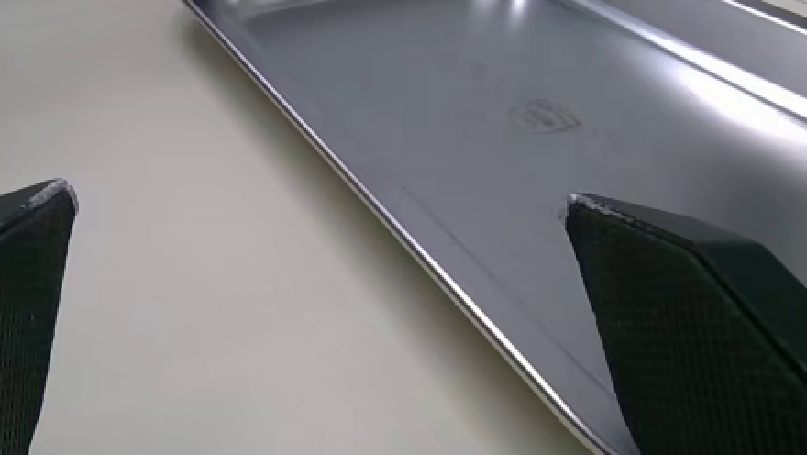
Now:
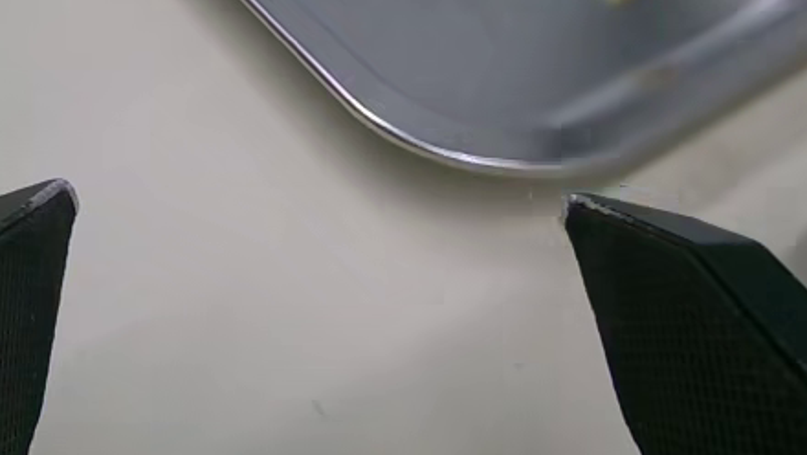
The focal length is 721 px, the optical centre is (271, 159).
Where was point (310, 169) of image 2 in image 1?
out of view
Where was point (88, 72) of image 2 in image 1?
[221, 311]
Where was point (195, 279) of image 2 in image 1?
out of view
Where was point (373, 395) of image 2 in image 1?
out of view
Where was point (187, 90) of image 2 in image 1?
[338, 349]
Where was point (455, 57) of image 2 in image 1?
hidden
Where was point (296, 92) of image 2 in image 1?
[468, 366]
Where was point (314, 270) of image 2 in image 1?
out of view
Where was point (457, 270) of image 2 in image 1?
out of view
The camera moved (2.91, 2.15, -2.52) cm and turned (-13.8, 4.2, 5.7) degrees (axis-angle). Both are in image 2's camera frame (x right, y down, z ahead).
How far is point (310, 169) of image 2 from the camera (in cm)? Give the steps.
Match in image 1: out of view, so can't triangulate
Depth ~ 18.3 cm
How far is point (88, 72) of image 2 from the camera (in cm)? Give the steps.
Match in image 1: (221, 311)
Lens distortion: small
Corrected for the turn = (221, 311) rotated by (13.8, -4.2, -5.7) degrees = (176, 143)
Shift in x = 176 - 88 = 88 px
Pixels from centre = 176 - 271 = -95 px
Depth = (focal length * move right - pixels from centre * move ahead) / shift = (721 * 2.91 - (-95) * (-2.52)) / 88 = (2098.11 - 239.4) / 88 = 1858.71 / 88 = 21.1 cm
